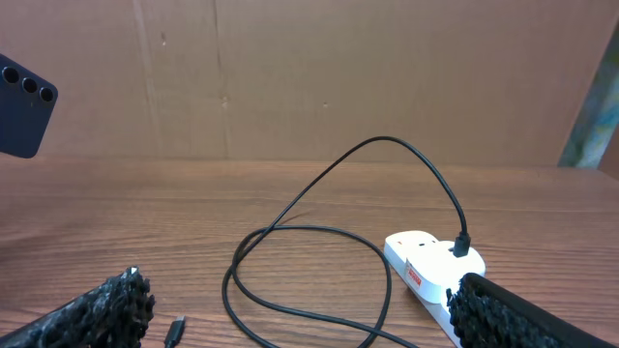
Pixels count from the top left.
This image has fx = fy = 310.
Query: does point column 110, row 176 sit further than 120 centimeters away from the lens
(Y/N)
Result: N
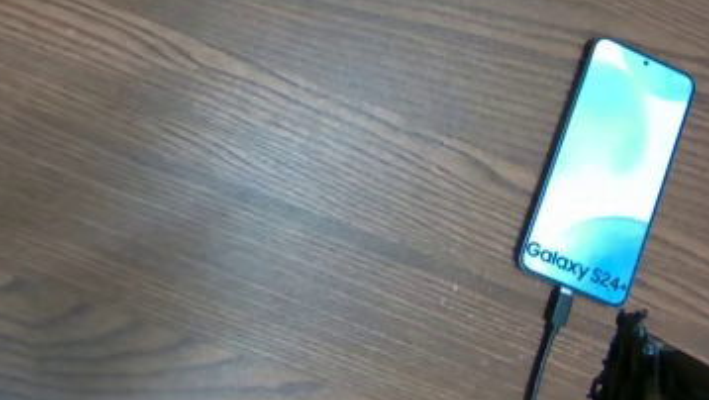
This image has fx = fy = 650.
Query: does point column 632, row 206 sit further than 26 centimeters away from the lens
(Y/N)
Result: Y
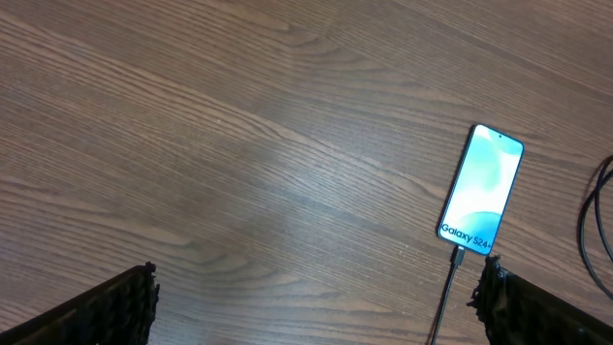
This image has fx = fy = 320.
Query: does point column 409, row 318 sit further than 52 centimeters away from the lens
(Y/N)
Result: N
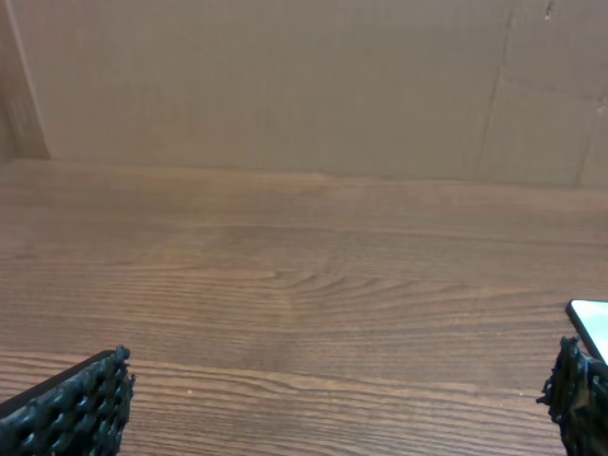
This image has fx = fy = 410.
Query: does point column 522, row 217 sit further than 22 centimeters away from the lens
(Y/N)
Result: Y
